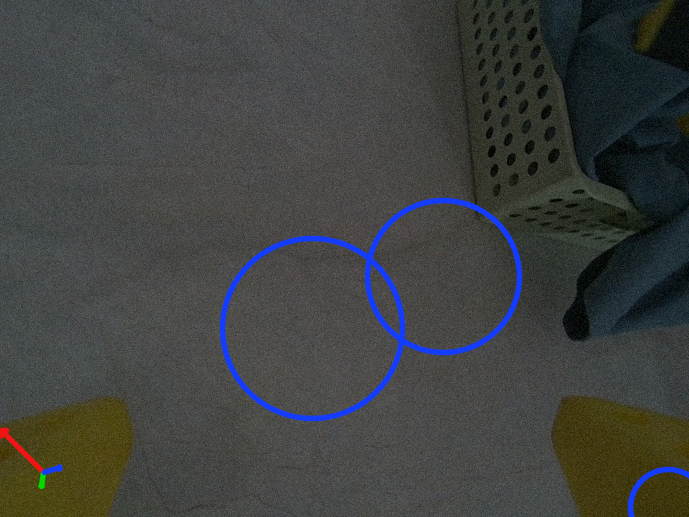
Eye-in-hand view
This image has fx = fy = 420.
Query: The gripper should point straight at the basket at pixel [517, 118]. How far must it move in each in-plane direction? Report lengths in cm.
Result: Right by 11.5 centimeters; up by 3.5 centimeters
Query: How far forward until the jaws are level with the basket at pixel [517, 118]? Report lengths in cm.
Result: Approximately 21.5 centimeters
